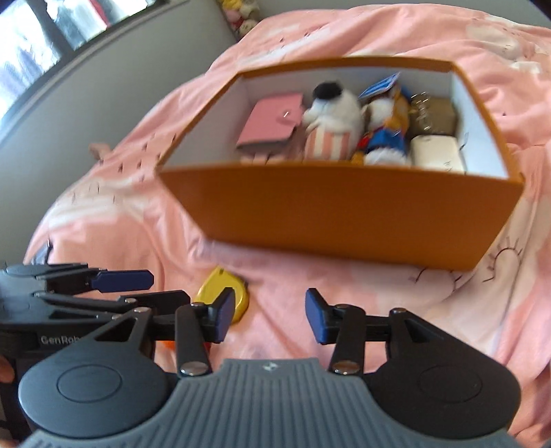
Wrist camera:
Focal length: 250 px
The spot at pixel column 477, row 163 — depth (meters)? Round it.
0.18 meters.
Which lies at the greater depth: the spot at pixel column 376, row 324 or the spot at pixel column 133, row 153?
The spot at pixel column 133, row 153.
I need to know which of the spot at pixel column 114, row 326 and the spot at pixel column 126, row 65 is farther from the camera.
The spot at pixel column 126, row 65.
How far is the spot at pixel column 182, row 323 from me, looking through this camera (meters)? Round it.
0.08 meters.
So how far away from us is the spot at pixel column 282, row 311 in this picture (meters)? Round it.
0.23 meters.
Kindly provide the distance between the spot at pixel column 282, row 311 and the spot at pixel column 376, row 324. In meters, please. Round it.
0.15 meters.
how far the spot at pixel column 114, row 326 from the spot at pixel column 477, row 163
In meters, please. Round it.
0.29 meters.
